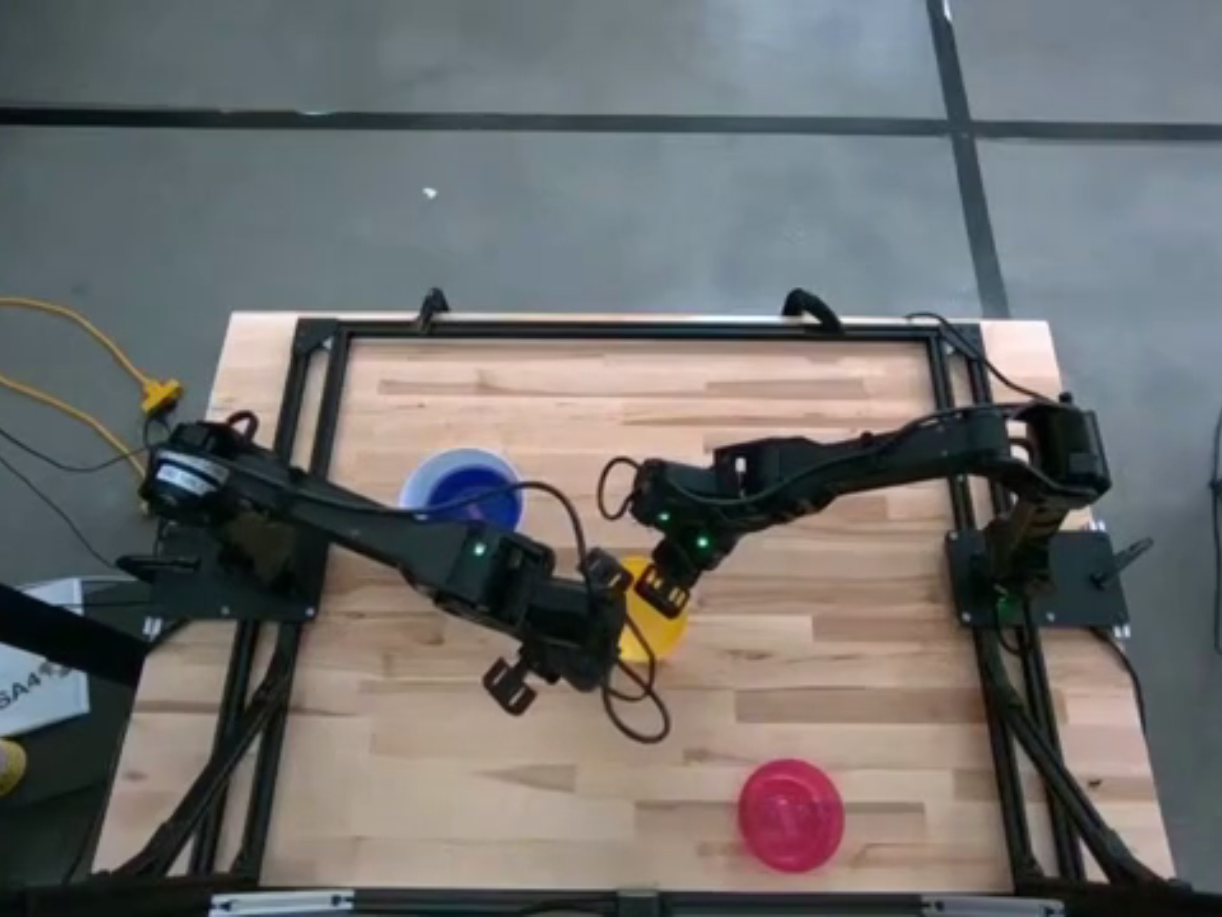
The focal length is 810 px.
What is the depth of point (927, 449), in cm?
69.5
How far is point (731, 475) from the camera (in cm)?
78.1
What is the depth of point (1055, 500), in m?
0.692
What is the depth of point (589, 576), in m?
0.812
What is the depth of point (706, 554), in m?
0.864
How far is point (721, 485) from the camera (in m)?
0.781
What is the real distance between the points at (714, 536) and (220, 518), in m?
0.458
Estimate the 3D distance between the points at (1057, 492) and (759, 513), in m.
0.249
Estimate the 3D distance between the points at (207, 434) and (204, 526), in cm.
8.1
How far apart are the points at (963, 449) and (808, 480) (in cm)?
13.2
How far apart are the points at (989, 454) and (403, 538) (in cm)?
48.3
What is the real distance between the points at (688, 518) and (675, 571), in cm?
8.9
